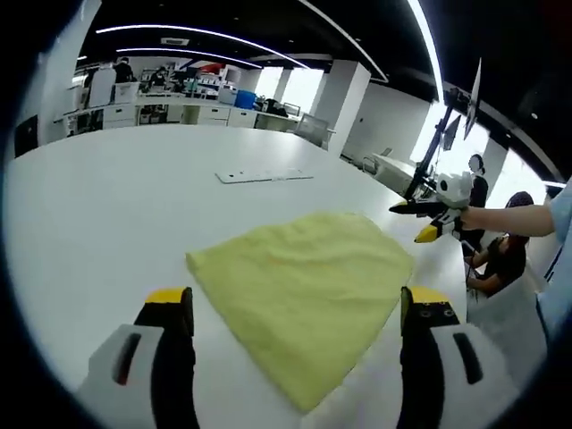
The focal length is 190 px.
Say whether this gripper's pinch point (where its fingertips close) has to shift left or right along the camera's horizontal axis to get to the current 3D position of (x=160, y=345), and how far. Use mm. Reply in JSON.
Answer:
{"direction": "left", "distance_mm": 52}

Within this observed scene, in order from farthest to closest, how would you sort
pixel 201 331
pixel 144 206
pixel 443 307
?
pixel 144 206 → pixel 201 331 → pixel 443 307

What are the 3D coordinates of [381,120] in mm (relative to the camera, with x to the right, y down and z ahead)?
(2206, -2310, 4070)

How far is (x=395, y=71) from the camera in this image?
2.97 meters

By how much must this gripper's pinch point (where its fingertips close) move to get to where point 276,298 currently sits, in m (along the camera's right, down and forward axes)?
(-0.018, 0.049, 0.070)

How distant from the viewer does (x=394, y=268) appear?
0.30 metres

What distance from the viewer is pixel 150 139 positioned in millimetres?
479

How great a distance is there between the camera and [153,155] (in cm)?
39.7

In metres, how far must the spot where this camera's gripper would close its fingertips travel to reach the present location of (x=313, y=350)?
0.10

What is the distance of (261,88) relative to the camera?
5675mm

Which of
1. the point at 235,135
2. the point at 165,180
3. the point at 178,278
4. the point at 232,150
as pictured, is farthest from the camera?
the point at 235,135

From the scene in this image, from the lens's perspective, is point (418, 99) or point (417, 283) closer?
point (417, 283)

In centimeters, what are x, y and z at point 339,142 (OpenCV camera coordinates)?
(105.5, -162.1, 421.8)

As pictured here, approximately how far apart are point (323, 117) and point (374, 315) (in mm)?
4443

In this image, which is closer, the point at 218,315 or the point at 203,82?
the point at 218,315

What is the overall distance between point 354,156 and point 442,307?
515.1cm

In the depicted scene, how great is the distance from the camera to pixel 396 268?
30.4 cm

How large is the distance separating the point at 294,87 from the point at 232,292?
20.197ft

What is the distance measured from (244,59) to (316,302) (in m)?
7.25

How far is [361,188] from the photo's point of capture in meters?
0.65

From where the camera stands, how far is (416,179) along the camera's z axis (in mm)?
913

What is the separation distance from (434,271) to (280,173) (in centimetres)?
47.7

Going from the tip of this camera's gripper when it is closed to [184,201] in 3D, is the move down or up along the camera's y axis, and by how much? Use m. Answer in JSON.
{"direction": "up", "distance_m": 0.066}

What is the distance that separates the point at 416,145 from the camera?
12.043 ft

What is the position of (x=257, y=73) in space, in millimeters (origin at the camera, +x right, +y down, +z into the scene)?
(-1359, -5002, 5479)

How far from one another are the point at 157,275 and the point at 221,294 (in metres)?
0.08
